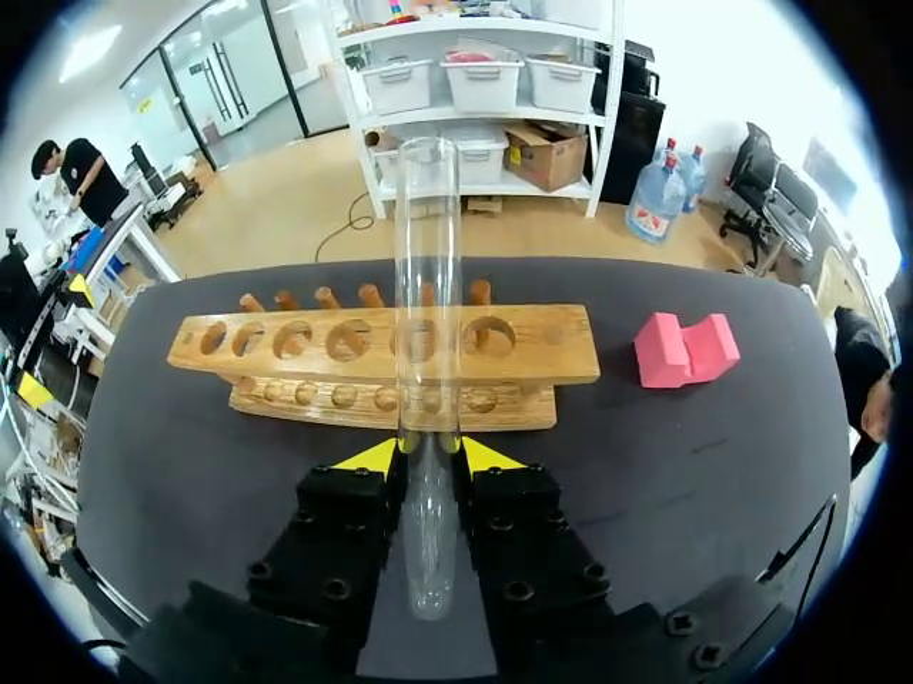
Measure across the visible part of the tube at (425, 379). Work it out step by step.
True size ≈ 2.1 cm
Endpoints: (397, 379), (458, 379)
Size in the image = 458 - 397 = 61 px
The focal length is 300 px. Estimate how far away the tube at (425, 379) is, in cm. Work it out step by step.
Depth = focal length · true size / size in the image = 300 · 2.1 / 61 = 10.3 cm
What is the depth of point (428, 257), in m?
0.10
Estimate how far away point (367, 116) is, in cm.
105.9
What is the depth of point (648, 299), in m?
0.22
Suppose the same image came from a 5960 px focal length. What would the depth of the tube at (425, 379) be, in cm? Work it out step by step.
Depth = focal length · true size / size in the image = 5960 · 2.1 / 61 = 205.2 cm
